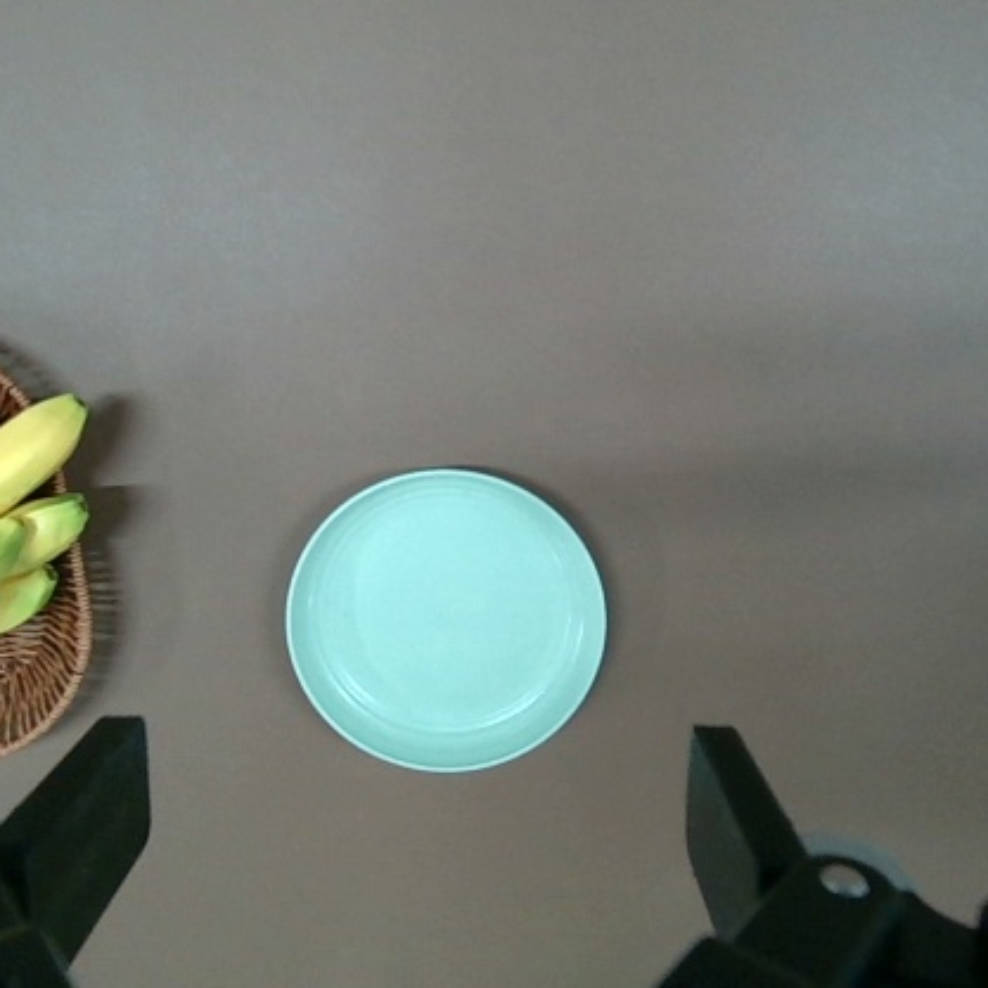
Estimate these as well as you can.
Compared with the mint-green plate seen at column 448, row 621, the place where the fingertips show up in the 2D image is lower.
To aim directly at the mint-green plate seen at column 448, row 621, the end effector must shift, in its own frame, down.
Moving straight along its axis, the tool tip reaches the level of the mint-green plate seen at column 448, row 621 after 41.8 cm.
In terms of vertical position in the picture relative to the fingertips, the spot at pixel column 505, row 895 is further down.
